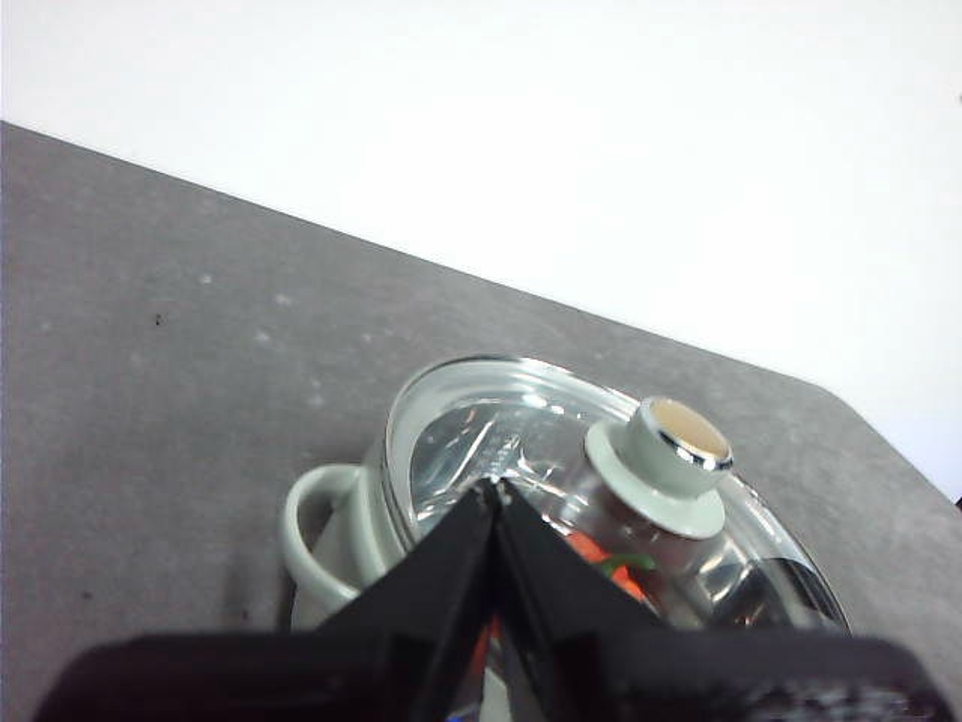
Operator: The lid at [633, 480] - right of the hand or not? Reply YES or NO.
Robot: YES.
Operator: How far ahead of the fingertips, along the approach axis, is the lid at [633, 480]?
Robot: The lid at [633, 480]: 139 mm.
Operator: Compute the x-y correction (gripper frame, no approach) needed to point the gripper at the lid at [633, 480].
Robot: It's 60 mm to the right and 77 mm down in the gripper's frame.
